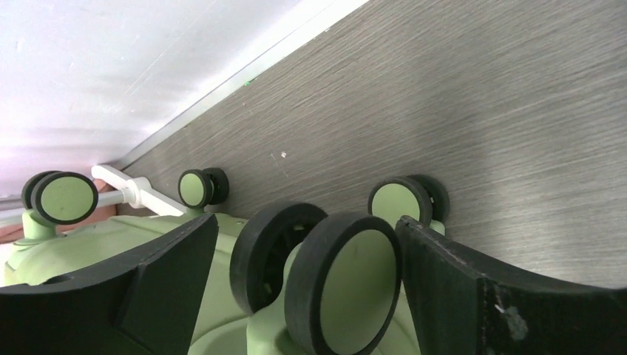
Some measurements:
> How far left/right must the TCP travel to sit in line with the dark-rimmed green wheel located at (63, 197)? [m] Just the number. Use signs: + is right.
-0.245
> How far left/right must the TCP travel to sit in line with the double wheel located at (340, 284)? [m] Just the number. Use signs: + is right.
0.013
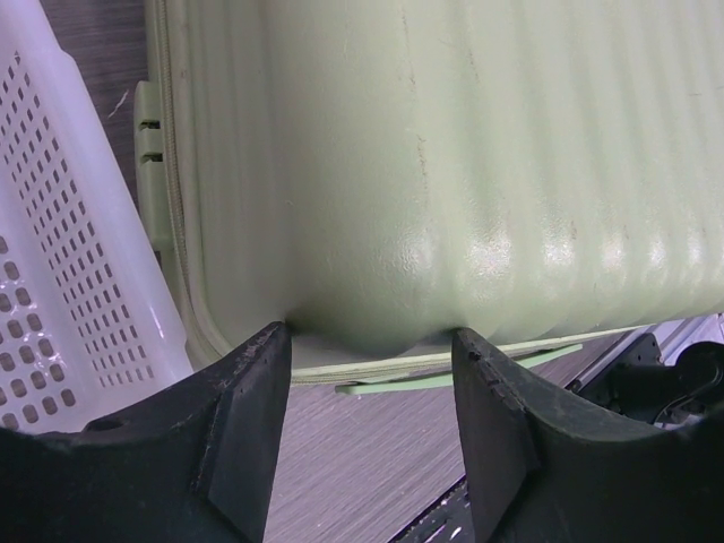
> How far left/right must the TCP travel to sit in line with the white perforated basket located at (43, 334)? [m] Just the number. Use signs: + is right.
-0.190
